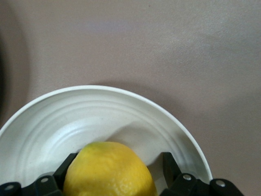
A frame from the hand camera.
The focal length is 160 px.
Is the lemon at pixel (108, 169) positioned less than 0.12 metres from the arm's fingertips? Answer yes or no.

yes

